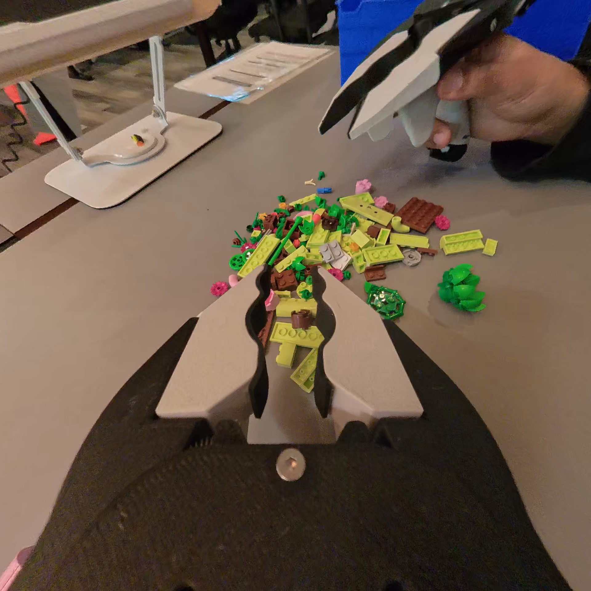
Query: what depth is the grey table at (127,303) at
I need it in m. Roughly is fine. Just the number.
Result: 0.22
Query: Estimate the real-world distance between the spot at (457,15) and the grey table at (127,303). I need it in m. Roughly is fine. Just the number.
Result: 0.33
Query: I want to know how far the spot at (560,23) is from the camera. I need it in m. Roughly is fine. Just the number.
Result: 0.28
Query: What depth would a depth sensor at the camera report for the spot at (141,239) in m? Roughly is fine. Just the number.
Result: 0.26
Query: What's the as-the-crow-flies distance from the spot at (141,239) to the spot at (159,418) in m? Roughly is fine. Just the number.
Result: 0.26
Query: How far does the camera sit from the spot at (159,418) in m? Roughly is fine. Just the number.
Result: 0.06
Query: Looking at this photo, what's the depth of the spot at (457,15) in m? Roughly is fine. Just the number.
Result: 0.16
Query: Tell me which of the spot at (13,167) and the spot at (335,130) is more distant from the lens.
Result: spot at (13,167)
